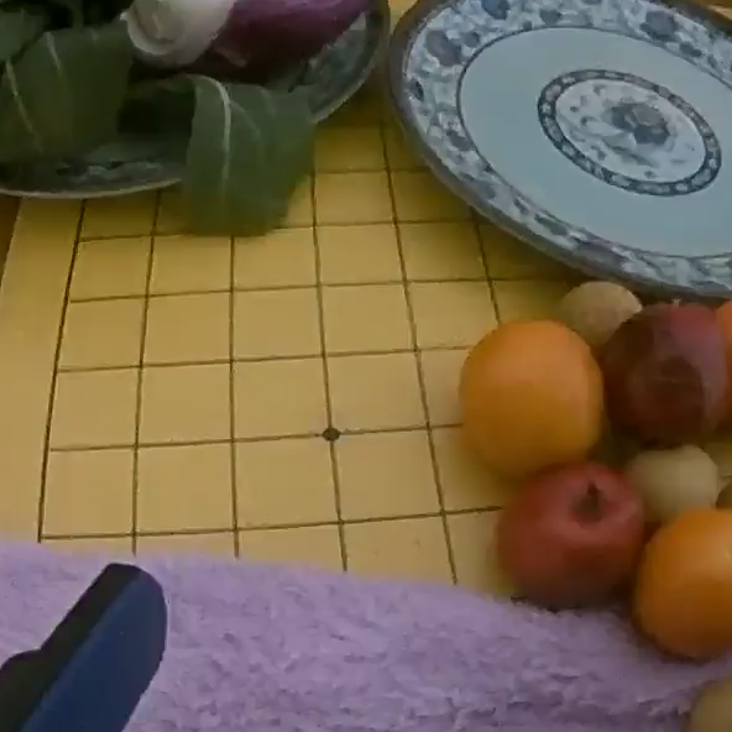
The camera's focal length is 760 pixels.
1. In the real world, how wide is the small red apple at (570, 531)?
I'd put it at 3.0 centimetres.
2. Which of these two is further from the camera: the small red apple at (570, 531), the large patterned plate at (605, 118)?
The farther one is the large patterned plate.
